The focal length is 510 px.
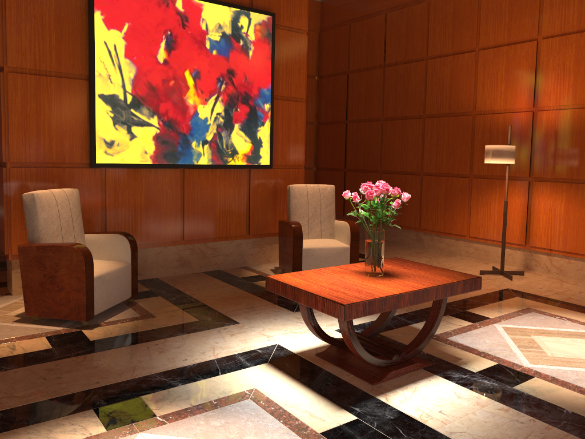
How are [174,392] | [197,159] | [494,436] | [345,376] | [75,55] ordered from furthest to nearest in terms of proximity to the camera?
[197,159]
[75,55]
[345,376]
[174,392]
[494,436]

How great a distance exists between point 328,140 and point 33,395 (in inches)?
266

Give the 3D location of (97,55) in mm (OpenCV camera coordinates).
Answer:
(-1768, -1303, 4601)

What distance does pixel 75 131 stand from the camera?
460 centimetres

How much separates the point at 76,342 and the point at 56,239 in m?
0.93

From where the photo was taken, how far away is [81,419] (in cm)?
241

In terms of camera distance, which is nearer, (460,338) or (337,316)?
(337,316)

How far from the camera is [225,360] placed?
3.14 meters

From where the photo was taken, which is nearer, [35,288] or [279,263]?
[35,288]

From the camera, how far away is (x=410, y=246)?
7395 millimetres

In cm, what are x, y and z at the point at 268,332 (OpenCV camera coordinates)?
(-17, 96, 365)

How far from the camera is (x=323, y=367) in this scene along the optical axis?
10.0 feet

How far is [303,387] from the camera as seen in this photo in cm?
279

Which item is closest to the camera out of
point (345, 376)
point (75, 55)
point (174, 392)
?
point (174, 392)

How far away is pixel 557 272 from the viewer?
5706 millimetres

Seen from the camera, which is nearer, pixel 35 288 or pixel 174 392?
pixel 174 392

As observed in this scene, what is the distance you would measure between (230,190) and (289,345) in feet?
8.28

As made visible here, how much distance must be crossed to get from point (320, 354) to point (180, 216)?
2.59 m

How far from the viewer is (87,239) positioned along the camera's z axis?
4.31 m

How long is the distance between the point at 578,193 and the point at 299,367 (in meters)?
4.02

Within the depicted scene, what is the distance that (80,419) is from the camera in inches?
94.6

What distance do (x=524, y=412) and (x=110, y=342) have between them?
99.7 inches

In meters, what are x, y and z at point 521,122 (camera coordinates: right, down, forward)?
(2.69, -0.91, 5.94)
